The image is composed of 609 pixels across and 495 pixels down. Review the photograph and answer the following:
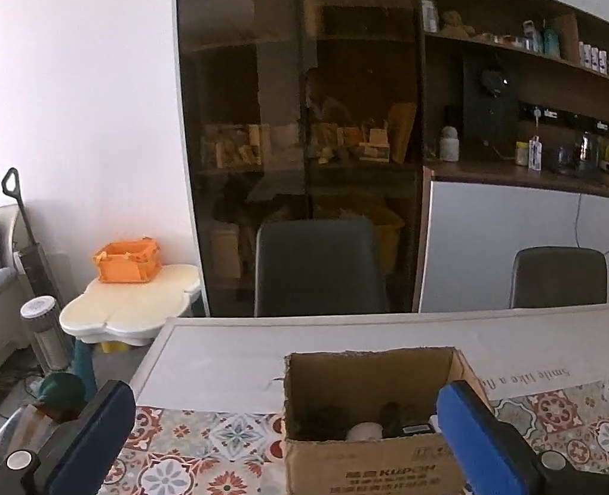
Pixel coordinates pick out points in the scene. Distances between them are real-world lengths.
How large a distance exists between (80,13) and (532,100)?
2.21m

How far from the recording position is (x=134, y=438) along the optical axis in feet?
1.57

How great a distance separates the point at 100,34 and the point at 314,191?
1320 mm

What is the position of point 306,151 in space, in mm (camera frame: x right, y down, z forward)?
(9, -340, 1273)

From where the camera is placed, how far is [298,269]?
1.10 metres

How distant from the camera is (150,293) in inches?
57.92

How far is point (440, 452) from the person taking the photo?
334mm

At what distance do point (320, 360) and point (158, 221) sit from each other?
1.46m

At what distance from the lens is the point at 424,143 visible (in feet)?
3.96

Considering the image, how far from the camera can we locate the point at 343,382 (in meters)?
0.47

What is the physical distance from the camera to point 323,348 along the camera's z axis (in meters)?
0.71

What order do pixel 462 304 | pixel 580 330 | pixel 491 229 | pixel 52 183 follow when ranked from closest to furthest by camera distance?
pixel 580 330 < pixel 491 229 < pixel 462 304 < pixel 52 183

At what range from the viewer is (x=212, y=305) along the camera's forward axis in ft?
4.83

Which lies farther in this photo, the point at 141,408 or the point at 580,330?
the point at 580,330

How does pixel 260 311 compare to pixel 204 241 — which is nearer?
pixel 260 311

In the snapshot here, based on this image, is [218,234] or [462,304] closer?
[462,304]

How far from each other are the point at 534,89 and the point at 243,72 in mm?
1300

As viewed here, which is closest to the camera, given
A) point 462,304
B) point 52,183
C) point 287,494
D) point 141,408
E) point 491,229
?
point 287,494

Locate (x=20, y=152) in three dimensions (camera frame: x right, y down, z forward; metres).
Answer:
(-1.565, -0.572, 1.550)

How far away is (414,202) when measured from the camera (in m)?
1.33

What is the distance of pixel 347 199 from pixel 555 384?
3.281ft

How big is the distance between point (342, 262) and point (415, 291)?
44.2 cm

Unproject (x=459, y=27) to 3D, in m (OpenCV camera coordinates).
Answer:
(0.646, -0.923, 1.228)
